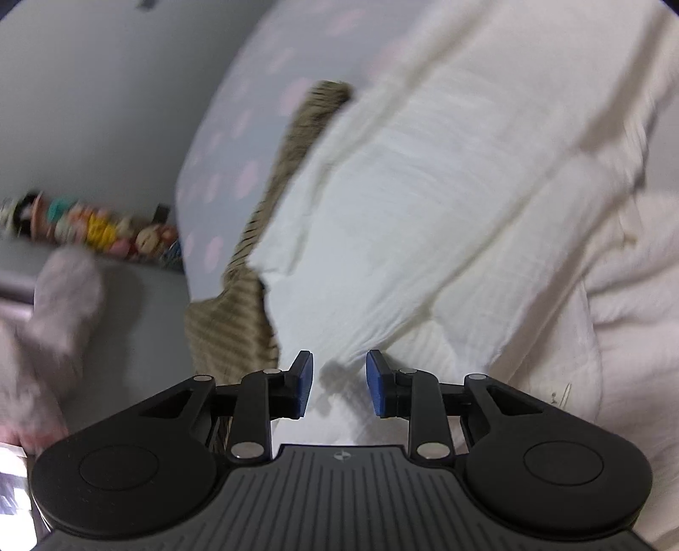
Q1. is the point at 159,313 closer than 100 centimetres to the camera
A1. No

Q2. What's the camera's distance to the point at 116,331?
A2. 117.5 centimetres

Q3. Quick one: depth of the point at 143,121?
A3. 128.5 centimetres

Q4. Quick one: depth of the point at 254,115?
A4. 47.0 centimetres

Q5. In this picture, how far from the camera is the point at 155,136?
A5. 137.8 centimetres

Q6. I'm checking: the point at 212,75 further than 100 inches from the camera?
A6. No

